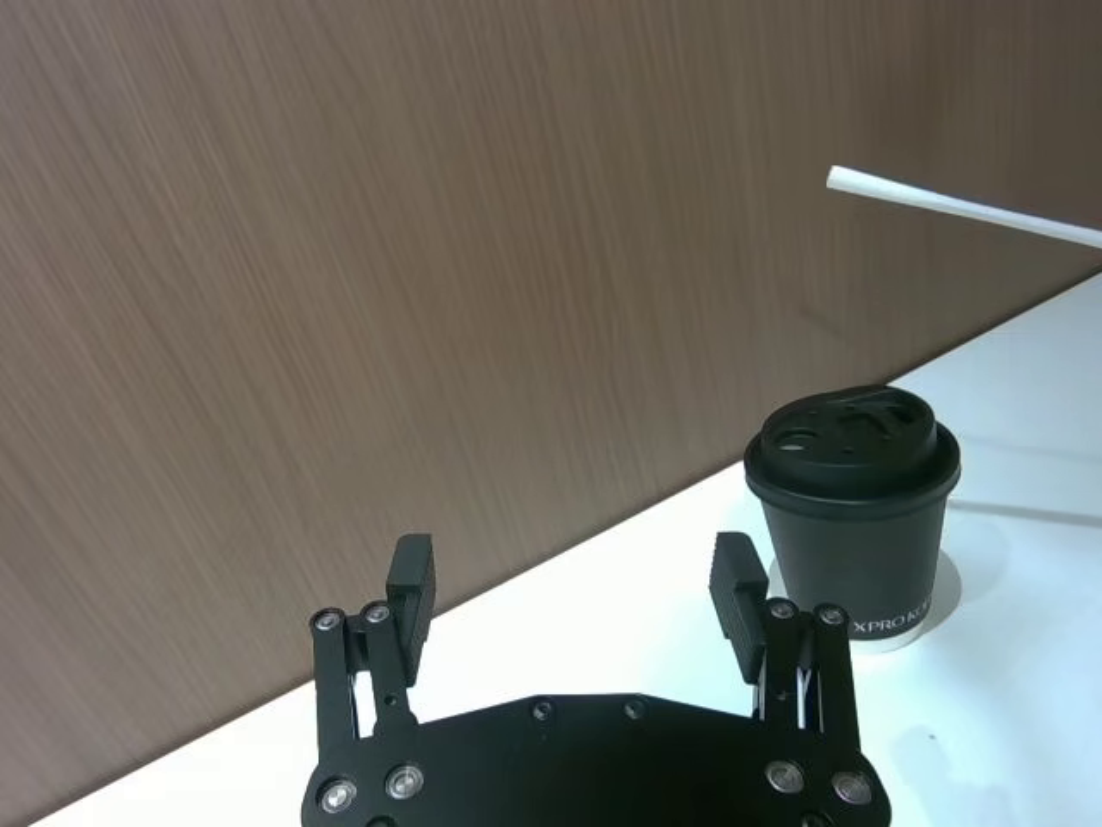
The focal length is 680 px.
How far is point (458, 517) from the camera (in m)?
0.416
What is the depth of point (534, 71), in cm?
35.7
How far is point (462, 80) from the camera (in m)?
0.343
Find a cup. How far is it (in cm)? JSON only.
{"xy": [854, 466], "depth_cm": 27.0}
